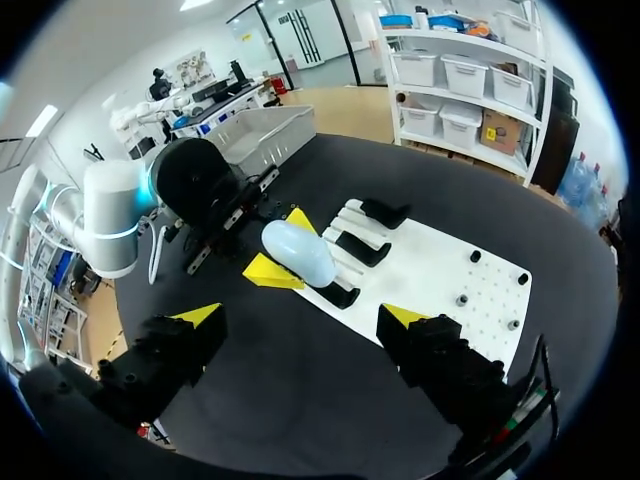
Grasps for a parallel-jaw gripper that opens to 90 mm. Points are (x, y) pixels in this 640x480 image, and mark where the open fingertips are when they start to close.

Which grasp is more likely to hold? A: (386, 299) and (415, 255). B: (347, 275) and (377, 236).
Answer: B

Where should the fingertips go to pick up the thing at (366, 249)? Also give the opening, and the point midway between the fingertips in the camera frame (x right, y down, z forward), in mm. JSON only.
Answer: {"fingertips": [[353, 269], [371, 241]], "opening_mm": 42, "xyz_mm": [65, 26, 242]}

